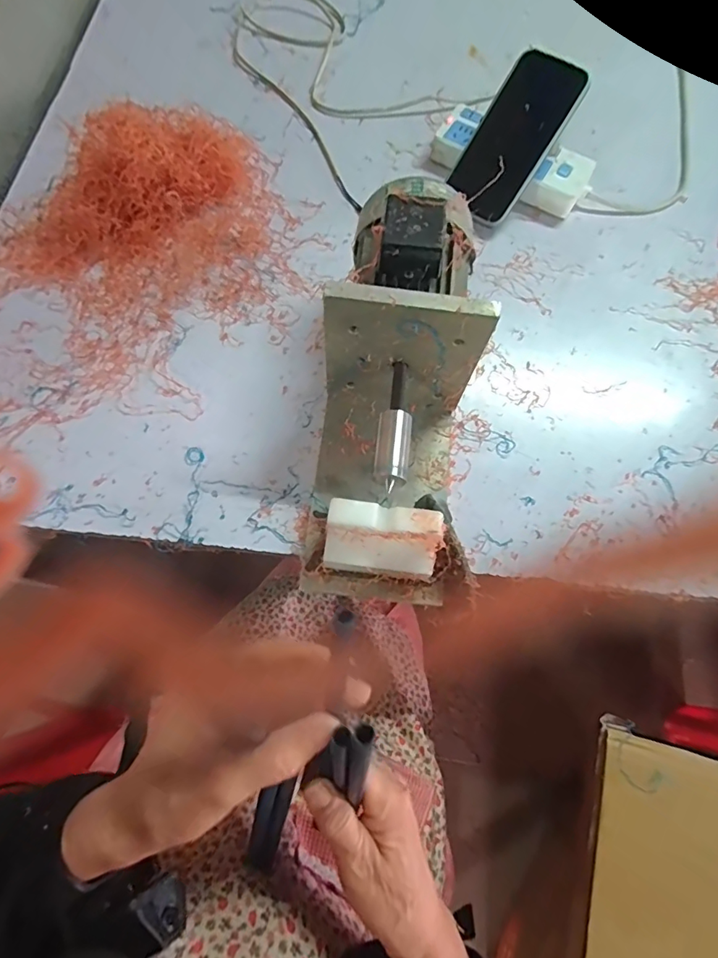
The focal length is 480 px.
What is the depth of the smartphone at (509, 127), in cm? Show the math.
Edges: (567, 61), (471, 216)
Physical size across the view ~ 18.5 cm
Apparent size = sqrt((567 - 471)**2 + (216 - 61)**2) = 182 px
Distance from the camera = focal length * physical size / apparent size = 480 * 18.5 / 182 = 48.8 cm
